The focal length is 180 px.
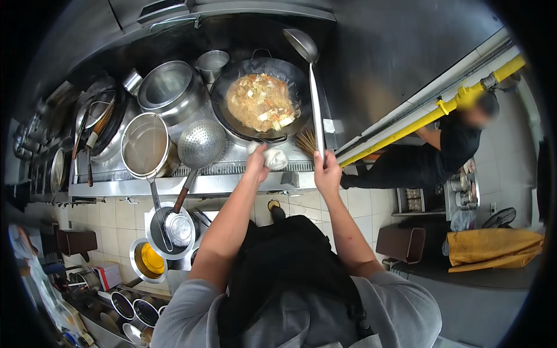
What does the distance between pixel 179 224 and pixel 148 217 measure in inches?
7.66

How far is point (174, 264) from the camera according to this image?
34.05 inches

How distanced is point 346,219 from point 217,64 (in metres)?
0.930

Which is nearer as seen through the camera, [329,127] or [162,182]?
[162,182]

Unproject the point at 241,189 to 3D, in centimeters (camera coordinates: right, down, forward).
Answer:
(-10.2, 2.3, 47.7)

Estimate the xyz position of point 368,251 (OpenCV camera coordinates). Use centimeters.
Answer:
(24.5, 19.2, 41.7)

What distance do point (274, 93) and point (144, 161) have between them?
62.7 centimetres

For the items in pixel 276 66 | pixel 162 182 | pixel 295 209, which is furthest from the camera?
pixel 295 209

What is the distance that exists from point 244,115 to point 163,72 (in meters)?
0.524

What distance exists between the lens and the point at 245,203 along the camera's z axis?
47.3 cm

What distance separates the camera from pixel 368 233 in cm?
161.1

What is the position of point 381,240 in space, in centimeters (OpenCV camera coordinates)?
(105.9, 62.1, 155.5)

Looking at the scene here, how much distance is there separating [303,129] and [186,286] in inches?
29.71

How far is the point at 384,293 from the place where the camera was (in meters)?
0.202

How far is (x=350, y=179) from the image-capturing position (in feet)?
5.101

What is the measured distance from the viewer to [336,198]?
474 millimetres

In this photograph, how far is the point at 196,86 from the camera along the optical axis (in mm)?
716

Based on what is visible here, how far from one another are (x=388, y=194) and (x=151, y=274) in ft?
7.106

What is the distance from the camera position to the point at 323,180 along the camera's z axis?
1.556 ft

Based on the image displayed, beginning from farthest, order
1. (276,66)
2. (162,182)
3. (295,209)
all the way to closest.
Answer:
(295,209)
(276,66)
(162,182)

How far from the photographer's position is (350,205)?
154.3 centimetres
